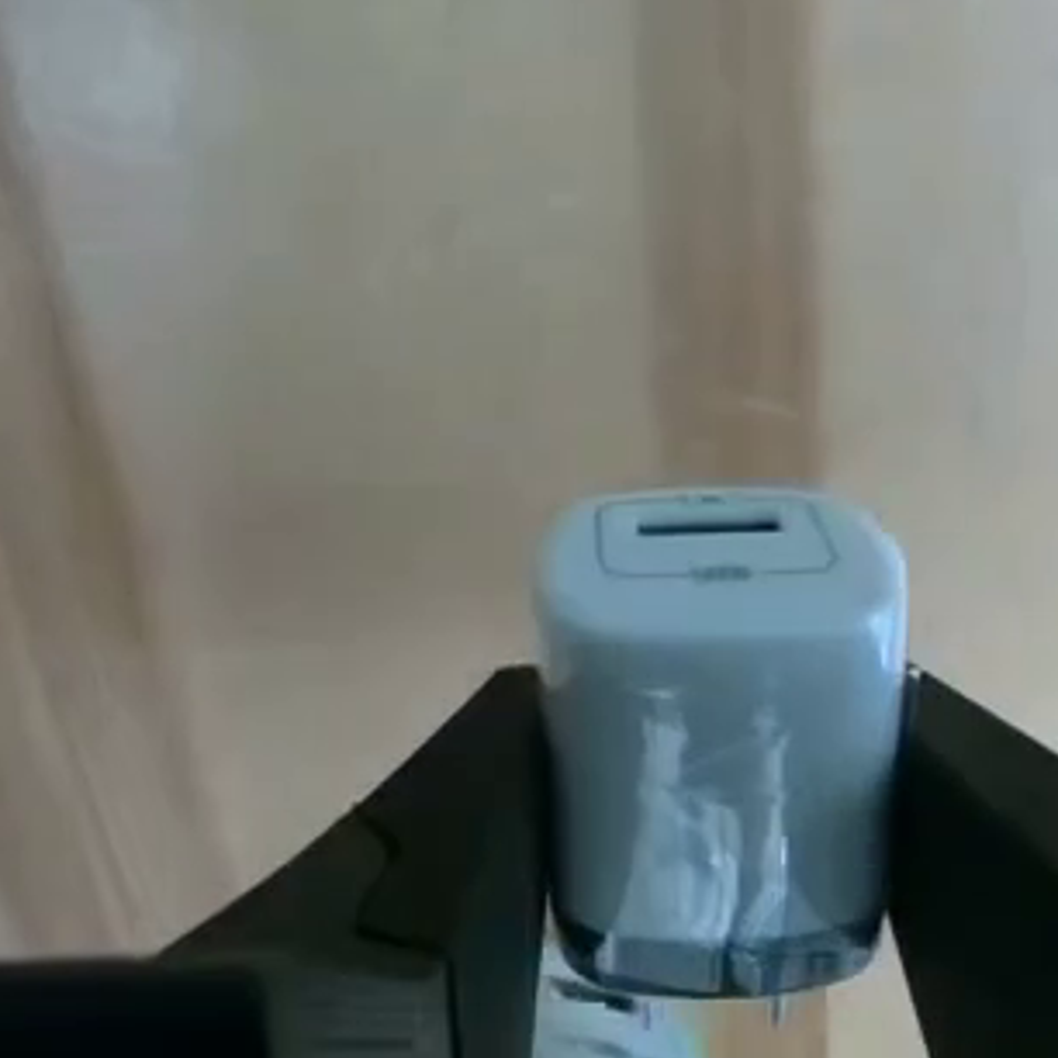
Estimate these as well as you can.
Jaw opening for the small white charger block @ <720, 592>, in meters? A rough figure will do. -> 0.03
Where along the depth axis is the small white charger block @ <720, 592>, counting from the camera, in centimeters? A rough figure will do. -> 9
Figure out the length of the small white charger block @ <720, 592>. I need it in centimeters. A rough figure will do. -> 4
